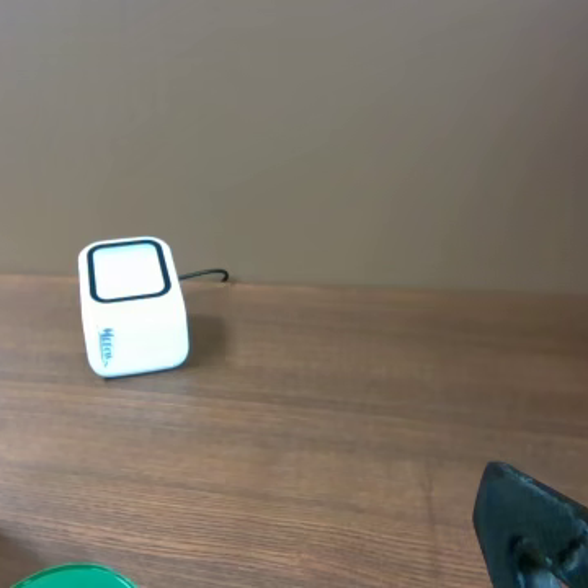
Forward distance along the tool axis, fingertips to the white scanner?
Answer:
Roughly 349 mm
